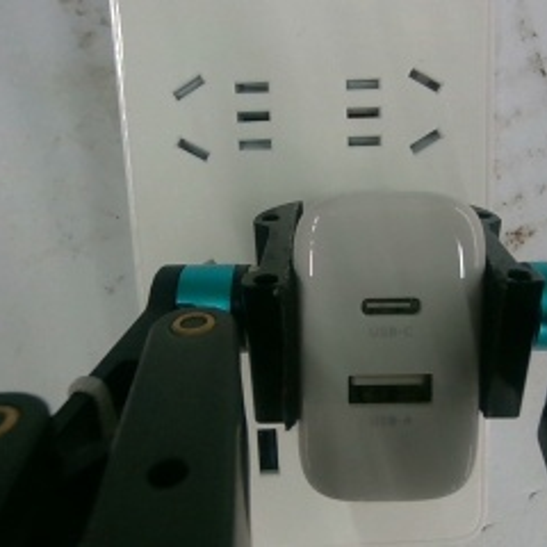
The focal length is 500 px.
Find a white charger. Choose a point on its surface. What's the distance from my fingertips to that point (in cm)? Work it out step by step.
Where the fingertips would meet: pixel (371, 301), depth ≈ 11.2 cm
White charger: pixel (390, 256), depth ≈ 8.6 cm
Ahead = object depth - fingertip depth = 8.6 - 11.2 = -2.6 cm
Right of the fingertips ≈ 0.1 cm
Down from the fingertips ≈ -0.9 cm
Total distance = √(ahead² + right² + down²) = √((-2.6)² + 0.1² + (-0.9)²) = 2.8 cm
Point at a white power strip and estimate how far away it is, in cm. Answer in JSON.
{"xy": [301, 99], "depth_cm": 11.3}
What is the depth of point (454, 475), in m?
0.09
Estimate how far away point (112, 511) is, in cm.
4.5
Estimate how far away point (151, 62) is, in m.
0.11
